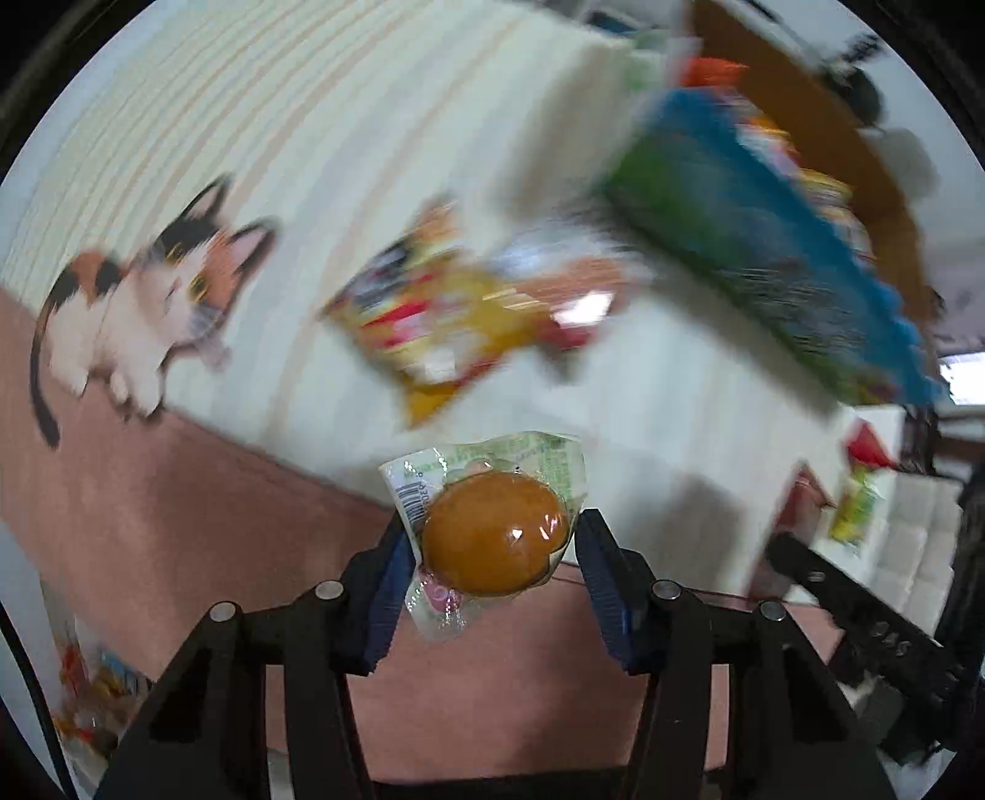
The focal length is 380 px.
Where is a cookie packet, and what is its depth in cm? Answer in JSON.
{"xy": [425, 309], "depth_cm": 17.4}
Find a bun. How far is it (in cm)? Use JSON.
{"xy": [490, 534], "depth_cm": 9.3}
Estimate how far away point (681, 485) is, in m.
0.206
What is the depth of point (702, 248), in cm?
18.0
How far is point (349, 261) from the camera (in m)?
0.172
